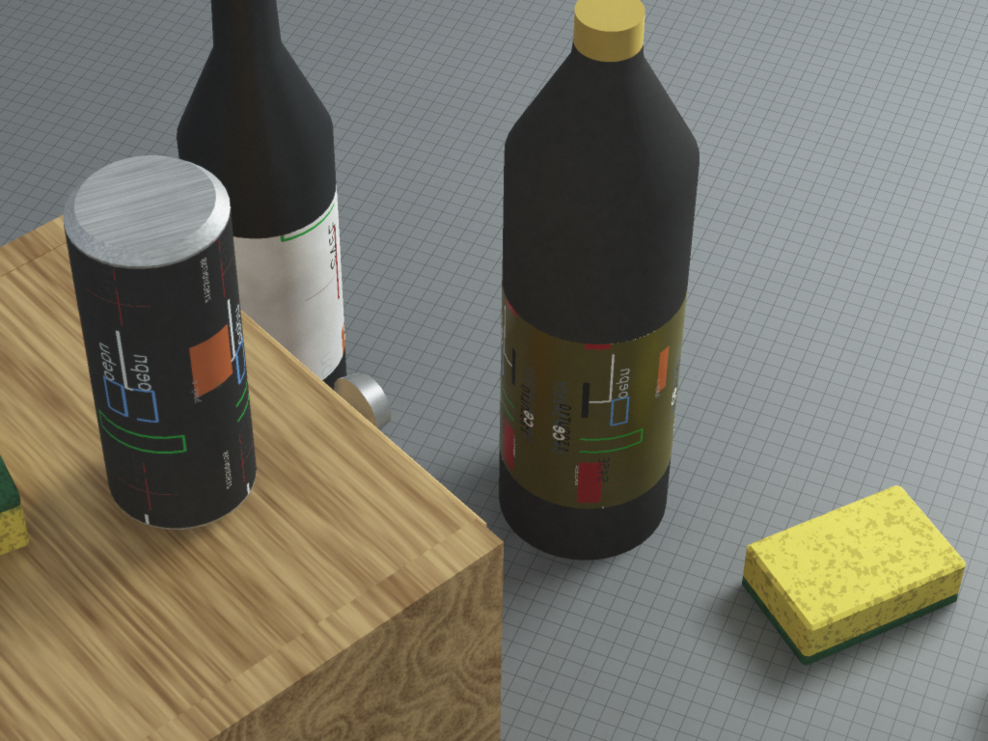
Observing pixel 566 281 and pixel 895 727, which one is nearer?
pixel 566 281

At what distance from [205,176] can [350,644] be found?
0.542ft

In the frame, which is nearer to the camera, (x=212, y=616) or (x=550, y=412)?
(x=212, y=616)

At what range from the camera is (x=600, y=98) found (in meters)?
0.949

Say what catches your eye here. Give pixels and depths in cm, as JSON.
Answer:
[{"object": "bottle", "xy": [593, 293], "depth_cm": 99.8}]

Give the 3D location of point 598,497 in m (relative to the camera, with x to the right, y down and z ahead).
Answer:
(0.052, 0.063, 1.096)

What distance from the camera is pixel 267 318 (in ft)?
3.658

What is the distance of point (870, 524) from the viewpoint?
43.66 inches

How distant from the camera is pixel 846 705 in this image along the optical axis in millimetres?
1068

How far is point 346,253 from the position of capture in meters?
1.292

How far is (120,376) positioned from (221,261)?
5.5 cm

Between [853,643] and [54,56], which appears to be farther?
[54,56]

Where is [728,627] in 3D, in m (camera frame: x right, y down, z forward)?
(0.117, 0.128, 1.101)

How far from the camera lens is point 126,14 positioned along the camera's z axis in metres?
1.452

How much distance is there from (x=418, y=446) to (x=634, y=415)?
0.543 ft

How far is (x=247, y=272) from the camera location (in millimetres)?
1093

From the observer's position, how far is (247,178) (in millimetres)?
1050

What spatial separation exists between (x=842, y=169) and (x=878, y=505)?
11.80 inches
